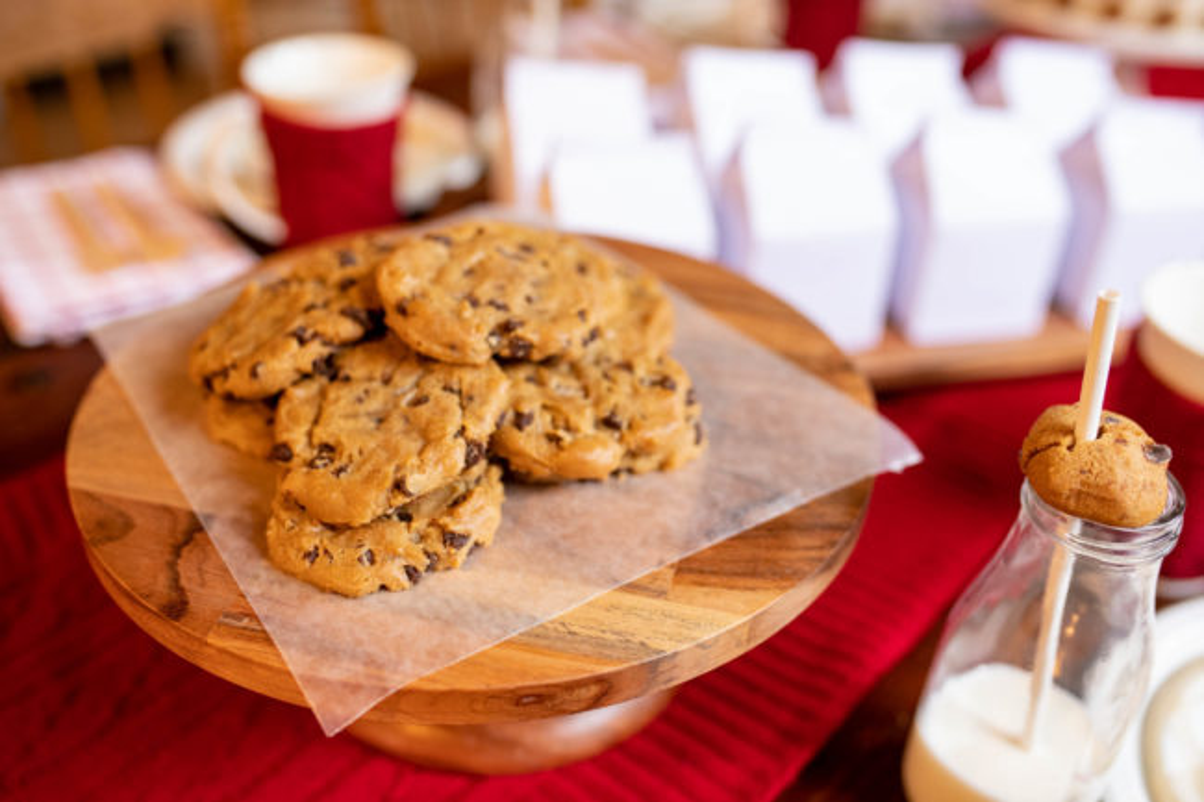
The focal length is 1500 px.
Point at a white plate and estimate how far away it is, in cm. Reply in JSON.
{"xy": [245, 162], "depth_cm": 88.7}
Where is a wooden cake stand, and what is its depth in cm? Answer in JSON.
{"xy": [523, 671], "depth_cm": 47.9}
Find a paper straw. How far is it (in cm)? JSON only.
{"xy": [1062, 552], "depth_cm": 48.8}
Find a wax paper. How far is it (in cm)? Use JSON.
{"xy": [538, 526], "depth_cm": 53.6}
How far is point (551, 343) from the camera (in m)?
0.549
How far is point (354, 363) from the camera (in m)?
0.556
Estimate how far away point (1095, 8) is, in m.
0.977
